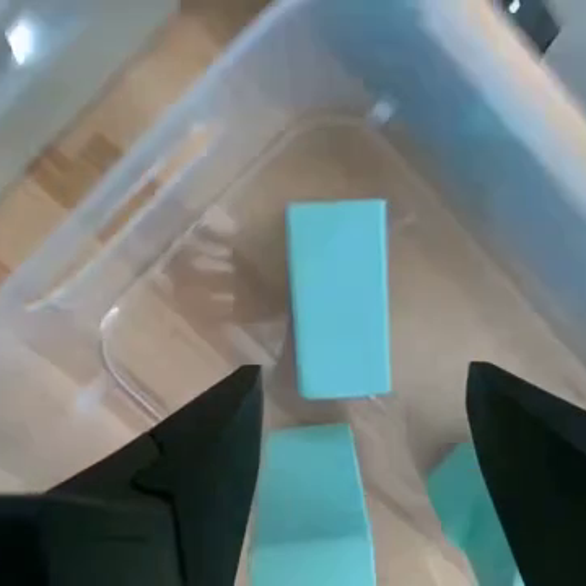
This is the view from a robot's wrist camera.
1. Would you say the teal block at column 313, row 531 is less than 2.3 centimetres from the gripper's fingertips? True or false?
false
